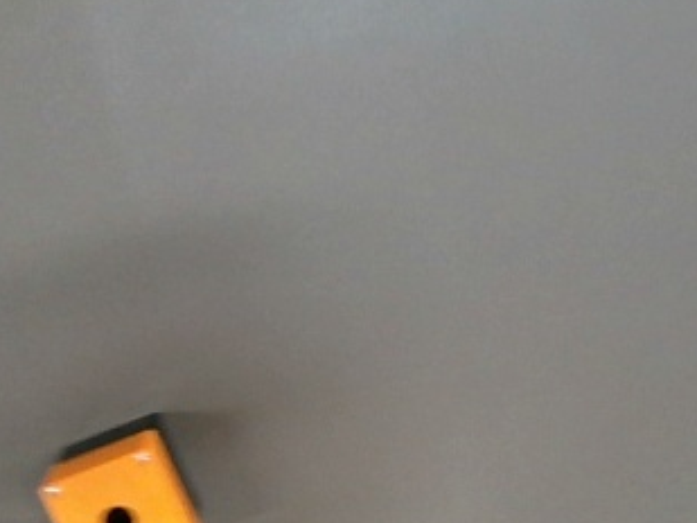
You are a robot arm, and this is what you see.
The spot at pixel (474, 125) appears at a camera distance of 56.3 centimeters.
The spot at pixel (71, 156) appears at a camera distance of 54.1 centimeters.
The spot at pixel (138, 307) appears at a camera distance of 56.4 centimeters.
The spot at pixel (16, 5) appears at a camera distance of 52.0 centimeters.
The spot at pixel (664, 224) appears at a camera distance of 59.0 centimeters.
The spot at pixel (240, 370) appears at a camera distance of 58.0 centimeters.
